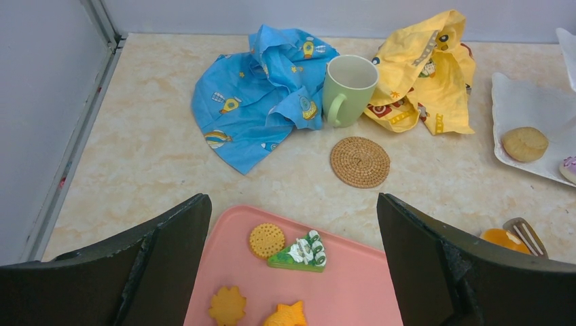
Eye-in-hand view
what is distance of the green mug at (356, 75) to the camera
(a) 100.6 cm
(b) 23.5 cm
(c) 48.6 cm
(c) 48.6 cm
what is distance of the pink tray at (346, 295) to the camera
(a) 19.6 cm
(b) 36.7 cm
(b) 36.7 cm
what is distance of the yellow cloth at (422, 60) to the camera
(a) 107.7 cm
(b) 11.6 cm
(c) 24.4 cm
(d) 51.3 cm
(d) 51.3 cm
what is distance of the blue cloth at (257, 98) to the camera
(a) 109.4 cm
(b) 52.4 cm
(b) 52.4 cm
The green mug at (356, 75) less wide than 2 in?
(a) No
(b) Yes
(a) No
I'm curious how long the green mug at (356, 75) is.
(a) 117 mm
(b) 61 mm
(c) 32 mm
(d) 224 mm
(a) 117 mm
